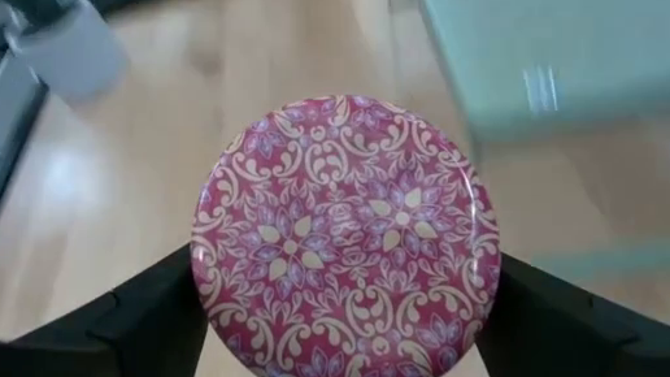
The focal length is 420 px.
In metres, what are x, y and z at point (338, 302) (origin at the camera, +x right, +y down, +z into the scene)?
(0.000, 0.021, 0.077)

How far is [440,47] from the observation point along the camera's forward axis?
16.1 centimetres

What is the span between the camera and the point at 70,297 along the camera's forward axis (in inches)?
11.77

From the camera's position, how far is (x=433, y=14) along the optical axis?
170 mm

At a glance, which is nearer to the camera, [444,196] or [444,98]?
[444,196]

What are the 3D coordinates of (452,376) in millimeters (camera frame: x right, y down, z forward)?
(58, 94, 217)

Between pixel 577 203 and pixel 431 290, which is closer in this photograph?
pixel 431 290

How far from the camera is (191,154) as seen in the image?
35.9 centimetres

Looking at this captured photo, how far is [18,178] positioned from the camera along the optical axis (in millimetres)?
400

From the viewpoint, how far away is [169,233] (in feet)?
1.027

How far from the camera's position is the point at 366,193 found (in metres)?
0.082

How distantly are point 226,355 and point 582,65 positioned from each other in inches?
8.89

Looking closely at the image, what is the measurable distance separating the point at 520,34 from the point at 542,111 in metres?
0.036

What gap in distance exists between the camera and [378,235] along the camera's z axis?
0.262 feet

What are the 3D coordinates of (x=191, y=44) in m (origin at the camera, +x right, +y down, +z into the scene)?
(-0.163, -0.162, 0.465)

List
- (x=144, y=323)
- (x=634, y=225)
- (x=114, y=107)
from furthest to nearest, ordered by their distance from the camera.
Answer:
(x=114, y=107) > (x=634, y=225) > (x=144, y=323)

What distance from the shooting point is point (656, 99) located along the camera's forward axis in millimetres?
126

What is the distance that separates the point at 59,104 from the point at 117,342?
1.682 feet

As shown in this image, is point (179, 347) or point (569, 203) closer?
point (179, 347)

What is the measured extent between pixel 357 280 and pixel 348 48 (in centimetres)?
34.7

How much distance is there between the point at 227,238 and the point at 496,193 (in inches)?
8.96

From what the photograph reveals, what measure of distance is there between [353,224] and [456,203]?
0.020m

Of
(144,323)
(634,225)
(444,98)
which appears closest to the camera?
(144,323)
